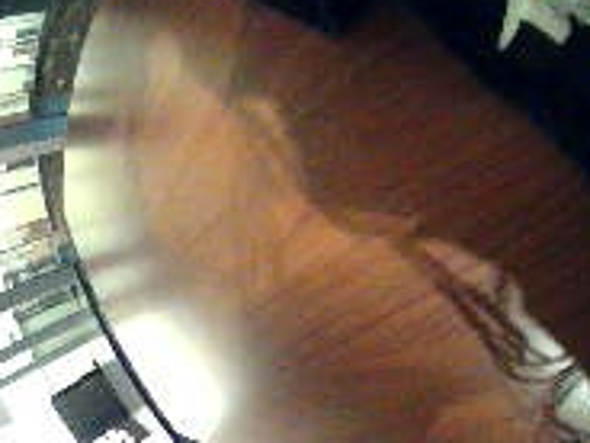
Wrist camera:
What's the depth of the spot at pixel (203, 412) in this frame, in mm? Its depth is about 224 mm.
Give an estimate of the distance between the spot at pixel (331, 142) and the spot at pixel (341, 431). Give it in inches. They're about 6.3 in apart.
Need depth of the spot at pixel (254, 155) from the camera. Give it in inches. Depth: 4.5 in.
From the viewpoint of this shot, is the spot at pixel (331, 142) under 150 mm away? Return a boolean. true
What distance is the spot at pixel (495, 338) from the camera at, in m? The depth is 0.067 m.
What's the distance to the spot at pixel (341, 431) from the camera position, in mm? Estimated at 111 mm.
